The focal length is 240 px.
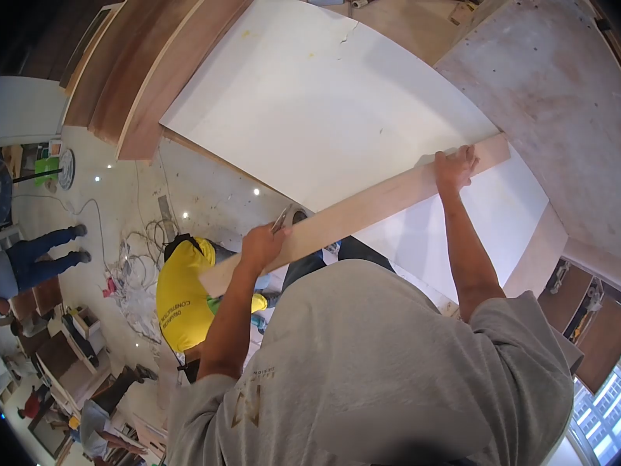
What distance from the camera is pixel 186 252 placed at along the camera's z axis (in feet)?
3.320

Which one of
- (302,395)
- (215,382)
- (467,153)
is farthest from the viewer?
(467,153)

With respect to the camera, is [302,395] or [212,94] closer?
[302,395]

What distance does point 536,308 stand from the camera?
7.91 inches

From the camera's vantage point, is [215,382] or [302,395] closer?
[302,395]

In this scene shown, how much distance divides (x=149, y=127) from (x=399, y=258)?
72.7cm

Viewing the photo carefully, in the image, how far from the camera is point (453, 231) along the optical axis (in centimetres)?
41.3

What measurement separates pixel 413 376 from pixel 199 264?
1.007 m

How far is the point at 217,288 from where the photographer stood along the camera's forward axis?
23.47 inches

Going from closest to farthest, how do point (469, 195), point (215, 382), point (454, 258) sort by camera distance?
point (215, 382) → point (454, 258) → point (469, 195)

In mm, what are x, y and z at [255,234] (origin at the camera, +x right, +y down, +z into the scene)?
(-115, 3, 490)

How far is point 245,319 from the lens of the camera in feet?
1.397

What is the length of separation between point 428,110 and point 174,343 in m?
1.205

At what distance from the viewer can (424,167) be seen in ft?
1.765

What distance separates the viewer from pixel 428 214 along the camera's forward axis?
1.823 feet

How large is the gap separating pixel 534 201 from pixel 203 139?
0.976 metres

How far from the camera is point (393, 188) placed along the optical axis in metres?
0.548

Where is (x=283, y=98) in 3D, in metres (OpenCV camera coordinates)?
(-0.069, -0.323, 0.506)

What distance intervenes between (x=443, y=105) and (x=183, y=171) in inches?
54.78

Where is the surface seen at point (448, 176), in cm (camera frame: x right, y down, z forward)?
(29.3, -12.3, 43.9)

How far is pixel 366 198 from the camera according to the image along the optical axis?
21.62 inches

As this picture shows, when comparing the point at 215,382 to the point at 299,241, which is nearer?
the point at 215,382

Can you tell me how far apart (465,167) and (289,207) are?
1.334 ft
